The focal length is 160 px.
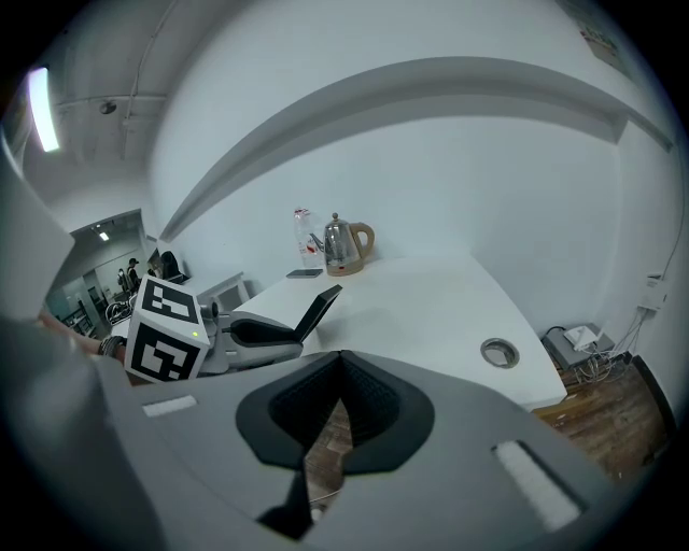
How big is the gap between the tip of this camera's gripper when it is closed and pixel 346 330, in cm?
23.8

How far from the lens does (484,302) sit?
29.1 cm

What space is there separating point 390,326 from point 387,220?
44.4cm

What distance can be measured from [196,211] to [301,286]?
1.453 m

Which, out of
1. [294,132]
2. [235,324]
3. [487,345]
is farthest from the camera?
[294,132]

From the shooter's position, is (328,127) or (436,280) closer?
(436,280)

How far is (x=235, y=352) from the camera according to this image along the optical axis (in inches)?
5.44

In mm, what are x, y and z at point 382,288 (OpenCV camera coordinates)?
(111, 42, 457)

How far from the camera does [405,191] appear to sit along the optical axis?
1.790ft

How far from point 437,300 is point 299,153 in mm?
798

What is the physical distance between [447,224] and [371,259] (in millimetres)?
331

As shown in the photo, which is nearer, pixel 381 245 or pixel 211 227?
pixel 381 245

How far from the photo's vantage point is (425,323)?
0.298 metres

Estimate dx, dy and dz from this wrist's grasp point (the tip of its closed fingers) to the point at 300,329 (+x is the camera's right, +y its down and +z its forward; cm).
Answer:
(-5.4, 2.6, 11.4)

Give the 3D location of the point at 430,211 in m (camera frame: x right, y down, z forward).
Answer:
(0.319, -0.233, 0.539)

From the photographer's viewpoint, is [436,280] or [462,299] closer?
[462,299]

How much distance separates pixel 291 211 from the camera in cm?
76.5

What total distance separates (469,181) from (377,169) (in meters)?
0.342

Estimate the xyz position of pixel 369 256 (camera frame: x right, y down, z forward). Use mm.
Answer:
(113, -77, 698)

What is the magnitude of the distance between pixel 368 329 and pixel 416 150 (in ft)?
2.012

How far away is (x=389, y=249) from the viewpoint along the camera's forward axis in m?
0.655

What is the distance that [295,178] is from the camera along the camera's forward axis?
2.252 feet

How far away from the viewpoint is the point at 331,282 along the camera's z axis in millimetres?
572

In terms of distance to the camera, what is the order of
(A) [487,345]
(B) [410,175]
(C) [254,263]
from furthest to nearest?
(C) [254,263]
(B) [410,175]
(A) [487,345]

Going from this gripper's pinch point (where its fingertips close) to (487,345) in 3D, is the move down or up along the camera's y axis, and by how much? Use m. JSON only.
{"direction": "down", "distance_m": 0.066}

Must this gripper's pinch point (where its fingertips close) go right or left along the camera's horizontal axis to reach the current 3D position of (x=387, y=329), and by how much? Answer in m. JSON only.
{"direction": "right", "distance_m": 0.094}

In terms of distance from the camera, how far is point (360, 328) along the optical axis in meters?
0.332
